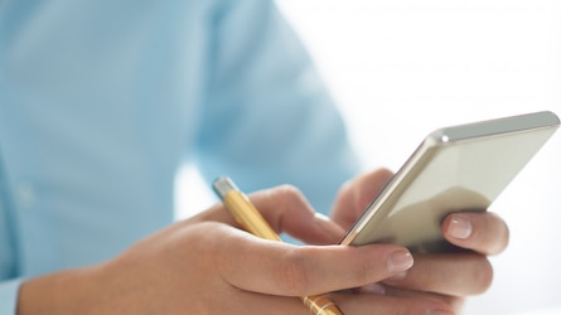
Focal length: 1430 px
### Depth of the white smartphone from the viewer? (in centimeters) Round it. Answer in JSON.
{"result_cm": 57}

